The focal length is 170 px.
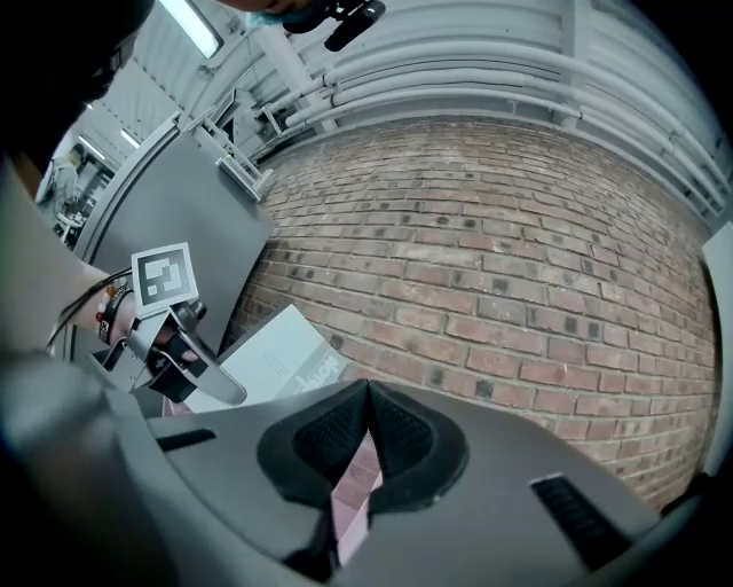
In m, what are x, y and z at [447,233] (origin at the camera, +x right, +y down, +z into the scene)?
(0.218, -0.170, 0.441)

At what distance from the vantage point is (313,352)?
0.24 meters

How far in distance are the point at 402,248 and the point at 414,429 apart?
17.91 inches

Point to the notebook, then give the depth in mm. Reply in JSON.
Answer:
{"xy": [268, 357], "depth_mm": 196}

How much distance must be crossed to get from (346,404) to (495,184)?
2.330 feet

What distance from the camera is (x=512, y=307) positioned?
1.059 feet

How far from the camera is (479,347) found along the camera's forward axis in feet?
1.06

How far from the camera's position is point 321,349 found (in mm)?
247

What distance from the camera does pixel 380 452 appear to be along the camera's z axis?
0.08 metres

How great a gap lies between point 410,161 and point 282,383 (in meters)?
0.85

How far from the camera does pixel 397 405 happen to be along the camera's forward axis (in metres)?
0.08

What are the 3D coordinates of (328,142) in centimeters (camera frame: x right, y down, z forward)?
(-29.7, -111.7, 101.3)

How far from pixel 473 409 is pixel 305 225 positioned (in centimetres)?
76.3

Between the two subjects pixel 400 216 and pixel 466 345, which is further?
pixel 400 216

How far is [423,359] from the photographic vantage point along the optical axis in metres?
0.36

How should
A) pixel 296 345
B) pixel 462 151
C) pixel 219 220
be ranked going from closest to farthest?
1. pixel 296 345
2. pixel 219 220
3. pixel 462 151

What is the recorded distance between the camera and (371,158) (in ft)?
2.34

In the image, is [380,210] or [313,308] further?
[380,210]
